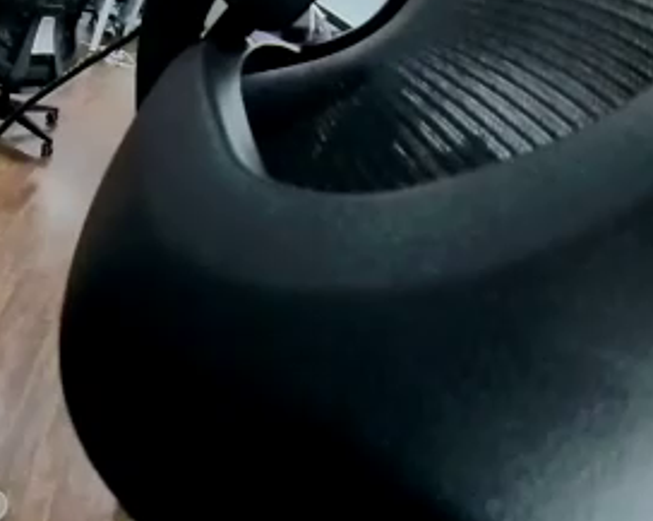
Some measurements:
Along the camera's viewing axis, the surface at x=15, y=488 is 52.0 cm out.
The surface at x=39, y=430 sits 65.2 cm from the camera.
Between the surface at x=66, y=94 and the surface at x=3, y=243, the greater distance from the camera belongs to the surface at x=66, y=94.
The 3D distance between the surface at x=15, y=488 and the surface at x=116, y=126 comes to 197.5 cm.
